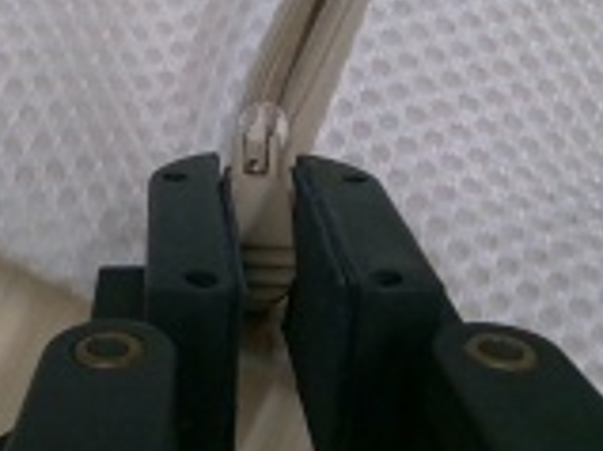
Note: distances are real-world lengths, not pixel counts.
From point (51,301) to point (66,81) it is 33 millimetres.
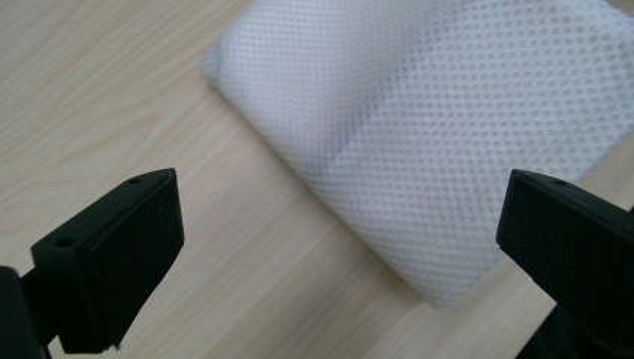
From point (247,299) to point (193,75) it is 150 millimetres.
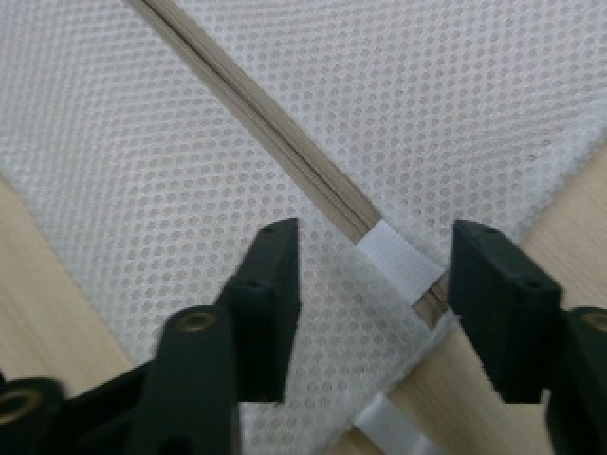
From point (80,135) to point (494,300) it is 149 millimetres.
